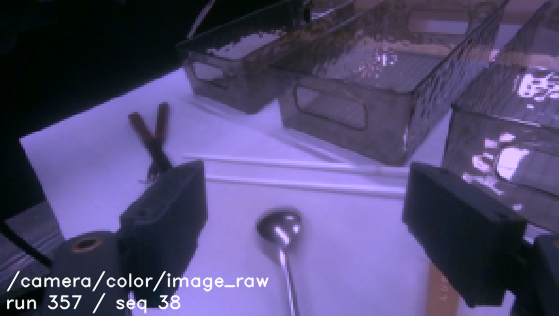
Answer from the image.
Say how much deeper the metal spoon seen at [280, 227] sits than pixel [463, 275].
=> ~0.154 metres.
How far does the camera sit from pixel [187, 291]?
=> ~0.204 metres.
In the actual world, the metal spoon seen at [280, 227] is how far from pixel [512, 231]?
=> ~0.177 metres.
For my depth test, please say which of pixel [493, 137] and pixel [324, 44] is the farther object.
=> Pixel [324, 44].
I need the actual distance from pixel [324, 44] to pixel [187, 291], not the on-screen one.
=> ~0.309 metres.
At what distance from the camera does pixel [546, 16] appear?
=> ~0.316 metres.
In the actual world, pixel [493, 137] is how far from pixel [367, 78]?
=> ~0.242 metres.
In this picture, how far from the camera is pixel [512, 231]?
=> ~0.065 metres.
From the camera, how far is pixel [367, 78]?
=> ~0.401 metres.
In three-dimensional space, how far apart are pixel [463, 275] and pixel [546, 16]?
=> ~0.392 metres.
